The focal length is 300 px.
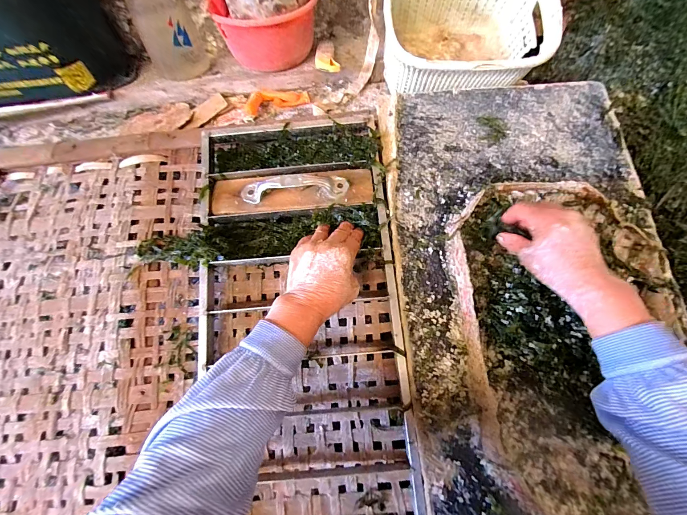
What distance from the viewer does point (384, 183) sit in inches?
16.04

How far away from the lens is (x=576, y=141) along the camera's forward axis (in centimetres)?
42.9

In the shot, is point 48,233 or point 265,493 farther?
point 48,233

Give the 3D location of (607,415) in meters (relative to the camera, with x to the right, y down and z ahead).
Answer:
(0.222, 0.133, 0.251)

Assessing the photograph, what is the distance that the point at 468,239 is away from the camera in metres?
0.378

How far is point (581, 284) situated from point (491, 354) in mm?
120

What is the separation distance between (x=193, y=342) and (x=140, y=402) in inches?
3.44

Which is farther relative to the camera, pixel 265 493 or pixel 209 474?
pixel 265 493

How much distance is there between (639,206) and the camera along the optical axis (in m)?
0.401

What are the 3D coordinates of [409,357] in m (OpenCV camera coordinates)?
(0.078, 0.116, 0.350)

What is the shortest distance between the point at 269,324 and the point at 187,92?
19.42 inches

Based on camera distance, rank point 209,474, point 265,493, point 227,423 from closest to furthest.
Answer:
point 209,474, point 227,423, point 265,493

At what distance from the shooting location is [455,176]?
411mm

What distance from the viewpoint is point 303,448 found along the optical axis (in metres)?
0.362

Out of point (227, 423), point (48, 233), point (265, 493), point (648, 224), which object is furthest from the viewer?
point (48, 233)

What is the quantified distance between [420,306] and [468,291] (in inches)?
2.26

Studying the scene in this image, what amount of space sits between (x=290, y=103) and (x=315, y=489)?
578 millimetres

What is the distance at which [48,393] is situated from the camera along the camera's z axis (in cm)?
37.3

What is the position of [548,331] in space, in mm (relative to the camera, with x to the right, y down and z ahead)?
(217, 79, 316)

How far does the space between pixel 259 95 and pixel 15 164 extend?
40.5 centimetres

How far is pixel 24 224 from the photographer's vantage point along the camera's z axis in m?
0.454

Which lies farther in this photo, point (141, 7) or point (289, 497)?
point (141, 7)

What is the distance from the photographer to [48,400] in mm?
369
